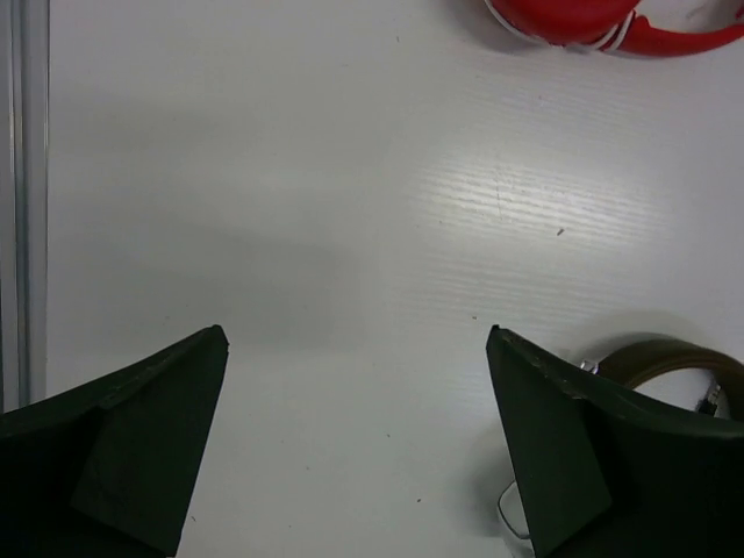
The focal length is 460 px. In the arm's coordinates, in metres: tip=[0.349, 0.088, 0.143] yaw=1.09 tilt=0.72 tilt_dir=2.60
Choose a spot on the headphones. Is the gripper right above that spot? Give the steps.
Headphones: pixel (606, 26)
Going straight down, the gripper lands at: (352, 275)
Error right in the picture ≈ 0.128 m
Error up in the picture ≈ 0.131 m
Picture right, in the arm's axes = (cos(yaw), sin(yaw)) = (cos(1.09), sin(1.09)) = (0.462, 0.887)
Picture up, in the arm's axes = (-sin(yaw), cos(yaw)) = (-0.887, 0.462)
Move = error right × picture right + error up × picture up = 0.128 × (0.462, 0.887) + 0.131 × (-0.887, 0.462) = (-0.057, 0.174) m
New position = tip + move = (0.349, 0.088) + (-0.057, 0.174) = (0.292, 0.262) m
Distance to move = √((-0.057)² + 0.174²) = 0.183 m
Lined up (within 0.02 m)? 0.183 ≥ 0.02, so no
